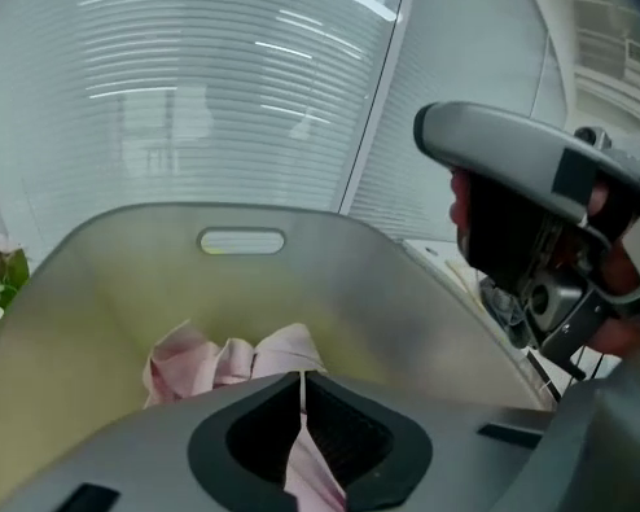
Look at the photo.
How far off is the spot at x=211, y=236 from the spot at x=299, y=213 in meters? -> The Euclidean distance from the spot at x=299, y=213 to the spot at x=211, y=236 measures 0.434 m.
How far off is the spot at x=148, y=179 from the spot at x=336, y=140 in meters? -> The Euclidean distance from the spot at x=336, y=140 to the spot at x=148, y=179 measures 0.492 m.
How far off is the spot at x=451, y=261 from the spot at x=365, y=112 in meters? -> The Euclidean distance from the spot at x=365, y=112 to the spot at x=451, y=261 measures 0.627 m.
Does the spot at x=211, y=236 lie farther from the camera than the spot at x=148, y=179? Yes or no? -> Yes
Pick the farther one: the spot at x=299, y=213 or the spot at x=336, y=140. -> In this photo, of the spot at x=299, y=213 and the spot at x=336, y=140, the more distant one is the spot at x=336, y=140.
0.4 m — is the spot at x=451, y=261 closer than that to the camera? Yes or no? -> No
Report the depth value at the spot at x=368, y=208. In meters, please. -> From the lens, the spot at x=368, y=208 is about 0.665 m away.
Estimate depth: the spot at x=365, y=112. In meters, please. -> The distance from the camera to the spot at x=365, y=112 is 0.474 m.
